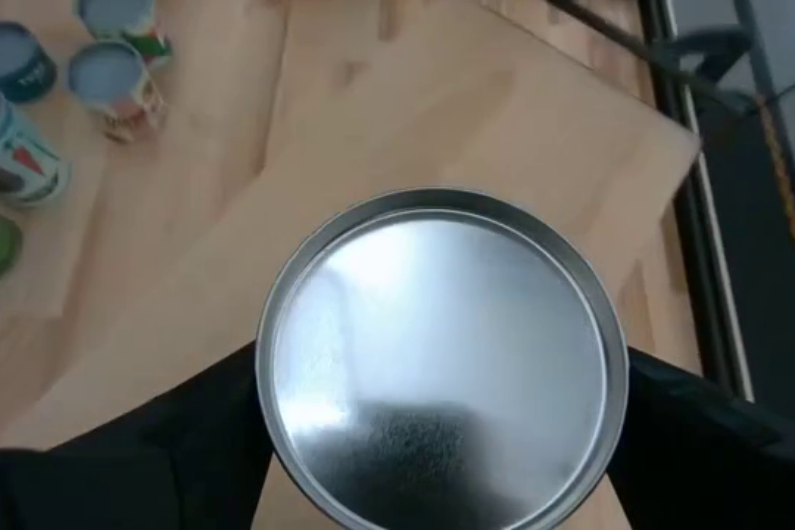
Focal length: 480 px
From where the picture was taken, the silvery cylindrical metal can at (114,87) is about 0.387 meters away.
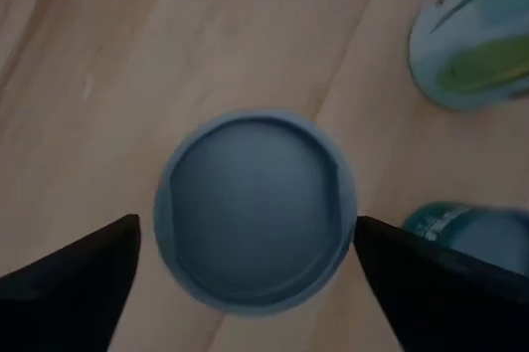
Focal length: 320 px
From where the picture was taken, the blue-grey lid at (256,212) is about 0.105 meters away.
